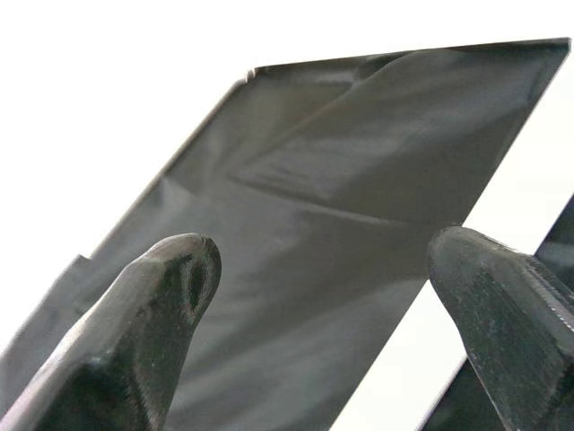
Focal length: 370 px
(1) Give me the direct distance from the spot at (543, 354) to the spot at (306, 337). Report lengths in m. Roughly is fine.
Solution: 0.18 m
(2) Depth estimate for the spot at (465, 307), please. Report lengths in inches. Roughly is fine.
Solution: 3 in
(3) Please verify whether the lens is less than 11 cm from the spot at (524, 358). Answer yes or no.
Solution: yes
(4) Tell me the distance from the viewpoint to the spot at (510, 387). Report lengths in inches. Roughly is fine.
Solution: 3 in
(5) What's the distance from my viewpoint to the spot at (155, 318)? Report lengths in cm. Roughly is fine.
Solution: 7 cm
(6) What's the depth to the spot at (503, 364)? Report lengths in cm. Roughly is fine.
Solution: 7 cm
